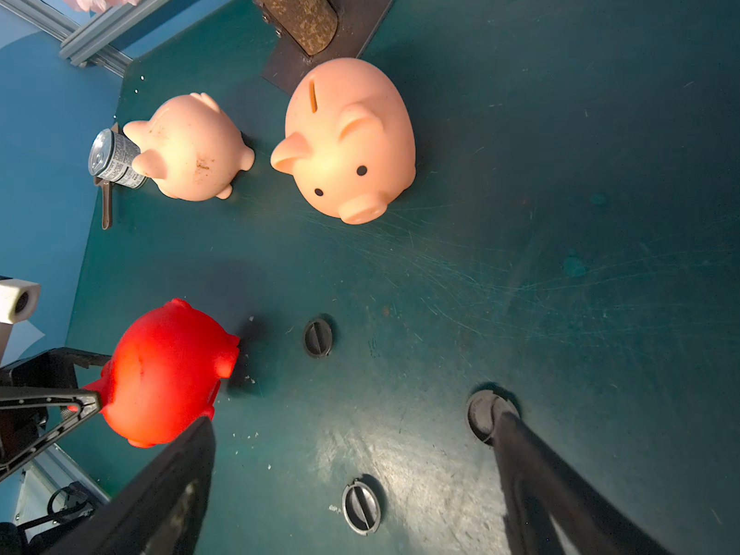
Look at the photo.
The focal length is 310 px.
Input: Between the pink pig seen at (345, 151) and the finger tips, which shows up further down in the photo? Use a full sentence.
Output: The finger tips are further down in the photo.
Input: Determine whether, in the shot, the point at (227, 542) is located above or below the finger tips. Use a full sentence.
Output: The point at (227, 542) appears below the finger tips in the shot.
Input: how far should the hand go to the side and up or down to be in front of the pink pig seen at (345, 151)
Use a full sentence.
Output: In the plane perpendicular to the gripper's axis, the tool must move to align with the pink pig seen at (345, 151) by 0.2 cm to the left and 5.7 cm up.
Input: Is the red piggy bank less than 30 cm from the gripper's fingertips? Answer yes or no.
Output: Yes
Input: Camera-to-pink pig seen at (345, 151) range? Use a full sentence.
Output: In this image, the depth of the pink pig seen at (345, 151) is roughly 21.1 cm.
